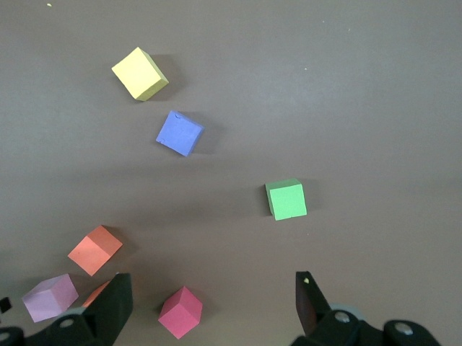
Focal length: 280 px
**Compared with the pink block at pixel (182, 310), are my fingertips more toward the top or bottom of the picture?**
top

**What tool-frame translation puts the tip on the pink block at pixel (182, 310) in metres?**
left: 0.085 m; down: 0.252 m; forward: 0.357 m

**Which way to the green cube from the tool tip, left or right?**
right

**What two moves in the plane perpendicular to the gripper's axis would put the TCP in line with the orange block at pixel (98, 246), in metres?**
left: 0.239 m; down: 0.119 m

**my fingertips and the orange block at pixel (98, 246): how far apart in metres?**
0.441 m

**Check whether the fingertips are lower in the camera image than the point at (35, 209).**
yes

